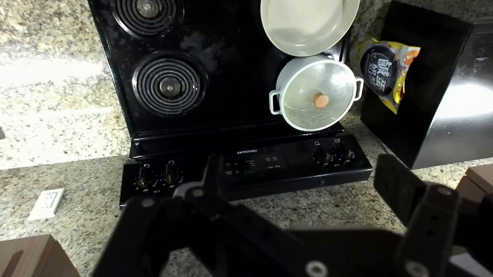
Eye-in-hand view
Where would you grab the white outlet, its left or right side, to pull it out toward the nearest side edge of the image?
left

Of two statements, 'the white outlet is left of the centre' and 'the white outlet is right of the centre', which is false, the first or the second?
the second

